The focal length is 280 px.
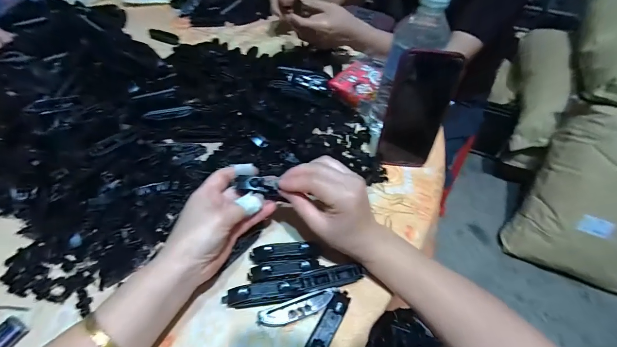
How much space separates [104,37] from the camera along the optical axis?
1.831 ft

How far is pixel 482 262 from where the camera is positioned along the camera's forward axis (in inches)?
48.15

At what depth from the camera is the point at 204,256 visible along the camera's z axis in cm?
24.8

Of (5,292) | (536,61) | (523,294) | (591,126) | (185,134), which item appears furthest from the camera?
(536,61)

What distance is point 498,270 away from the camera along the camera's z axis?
119.6cm

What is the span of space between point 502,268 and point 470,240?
15.5cm

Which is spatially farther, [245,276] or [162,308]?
[245,276]

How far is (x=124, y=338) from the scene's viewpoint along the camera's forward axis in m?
0.215

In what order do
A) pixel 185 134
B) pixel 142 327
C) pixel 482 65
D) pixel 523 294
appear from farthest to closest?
pixel 523 294 → pixel 482 65 → pixel 185 134 → pixel 142 327

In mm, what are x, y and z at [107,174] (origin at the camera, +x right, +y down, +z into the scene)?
(-243, 1, 343)

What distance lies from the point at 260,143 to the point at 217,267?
185 mm

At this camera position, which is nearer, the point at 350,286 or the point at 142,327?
the point at 142,327

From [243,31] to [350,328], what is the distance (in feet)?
2.240

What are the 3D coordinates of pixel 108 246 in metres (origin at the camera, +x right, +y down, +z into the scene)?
(-0.222, 0.081, 0.315)

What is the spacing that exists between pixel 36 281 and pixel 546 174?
1.503m

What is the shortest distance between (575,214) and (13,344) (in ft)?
4.731

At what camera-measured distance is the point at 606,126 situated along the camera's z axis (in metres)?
1.013

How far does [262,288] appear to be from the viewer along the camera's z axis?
28.3 centimetres

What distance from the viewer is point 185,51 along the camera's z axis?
541 millimetres

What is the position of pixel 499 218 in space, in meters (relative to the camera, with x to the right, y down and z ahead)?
(0.899, 0.214, 1.335)

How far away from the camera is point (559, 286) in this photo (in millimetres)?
1127

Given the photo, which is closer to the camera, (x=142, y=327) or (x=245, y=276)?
(x=142, y=327)

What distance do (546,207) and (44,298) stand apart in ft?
4.694
